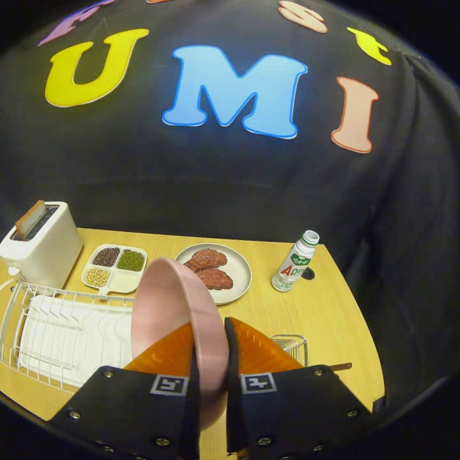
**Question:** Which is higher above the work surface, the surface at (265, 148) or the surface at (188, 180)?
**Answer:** the surface at (265, 148)

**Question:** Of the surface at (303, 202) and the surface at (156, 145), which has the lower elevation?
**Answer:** the surface at (303, 202)

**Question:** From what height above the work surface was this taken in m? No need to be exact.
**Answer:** around 0.41 m

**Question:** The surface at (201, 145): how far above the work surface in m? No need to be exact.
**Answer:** around 0.31 m

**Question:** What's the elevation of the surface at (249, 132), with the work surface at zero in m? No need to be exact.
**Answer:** around 0.37 m

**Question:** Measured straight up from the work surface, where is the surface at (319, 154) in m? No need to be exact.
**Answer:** around 0.35 m

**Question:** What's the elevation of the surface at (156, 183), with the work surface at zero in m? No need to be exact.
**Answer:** around 0.18 m

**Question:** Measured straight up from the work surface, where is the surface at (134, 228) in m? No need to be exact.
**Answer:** around 0.00 m

